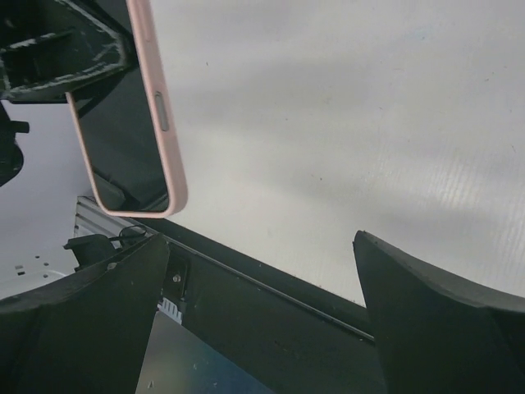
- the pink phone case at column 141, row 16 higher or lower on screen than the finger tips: higher
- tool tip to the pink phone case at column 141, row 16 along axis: 71 millimeters
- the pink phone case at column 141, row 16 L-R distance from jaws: 53 millimeters left
